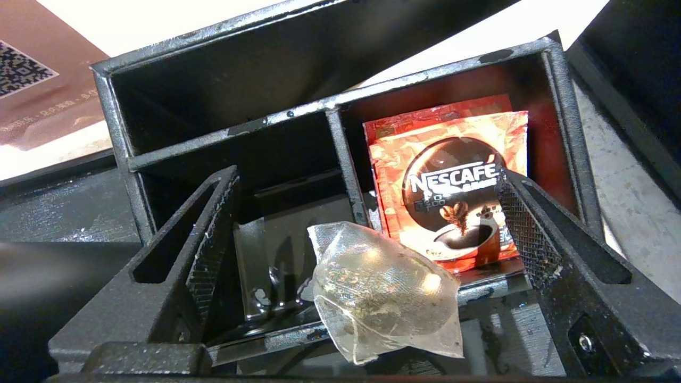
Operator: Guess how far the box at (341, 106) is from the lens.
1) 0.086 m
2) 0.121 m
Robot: 2
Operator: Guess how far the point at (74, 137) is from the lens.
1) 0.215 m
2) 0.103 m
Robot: 1
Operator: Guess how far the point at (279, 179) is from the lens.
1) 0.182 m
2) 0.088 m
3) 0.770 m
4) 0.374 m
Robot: 1
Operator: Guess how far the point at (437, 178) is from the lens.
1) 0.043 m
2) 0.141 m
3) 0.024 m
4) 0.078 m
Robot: 2
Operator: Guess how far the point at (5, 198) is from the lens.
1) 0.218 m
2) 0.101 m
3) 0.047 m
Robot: 1
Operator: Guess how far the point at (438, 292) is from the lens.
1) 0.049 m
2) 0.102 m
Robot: 2
